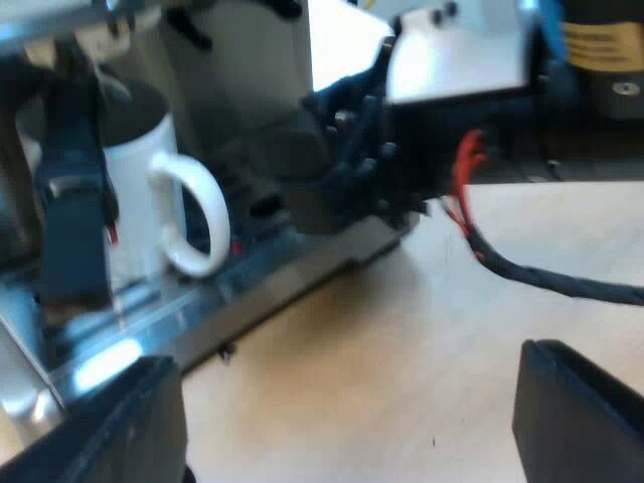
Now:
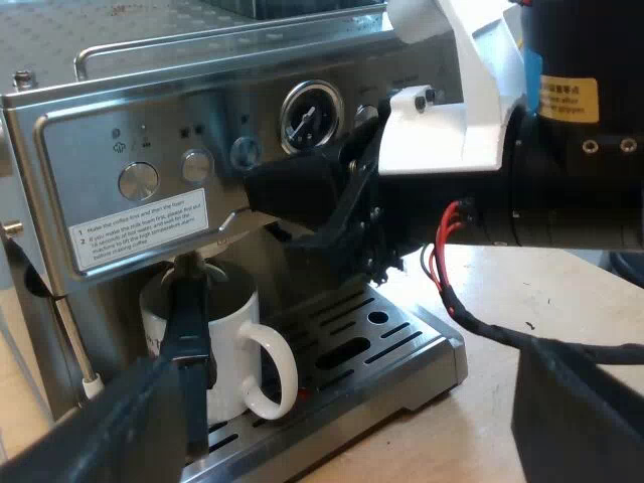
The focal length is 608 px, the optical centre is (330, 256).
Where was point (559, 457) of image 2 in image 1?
on the gripper
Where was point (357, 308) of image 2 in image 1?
hidden
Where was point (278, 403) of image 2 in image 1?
[207, 254]
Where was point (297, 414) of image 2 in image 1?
[230, 267]
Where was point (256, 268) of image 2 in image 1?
[170, 95]
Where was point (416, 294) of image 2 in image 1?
hidden
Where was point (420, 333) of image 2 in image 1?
hidden
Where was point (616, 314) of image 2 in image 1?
hidden
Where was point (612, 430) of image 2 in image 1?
on the gripper
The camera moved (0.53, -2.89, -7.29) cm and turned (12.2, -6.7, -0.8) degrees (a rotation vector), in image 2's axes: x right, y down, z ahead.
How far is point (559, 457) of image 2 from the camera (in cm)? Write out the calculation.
Same point in image 1: it moves with the camera, so can't triangulate
Depth by eye ~ 10.1 cm
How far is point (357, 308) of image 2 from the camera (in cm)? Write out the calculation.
Same point in image 1: hidden, so can't triangulate
Depth by eye ~ 56.6 cm
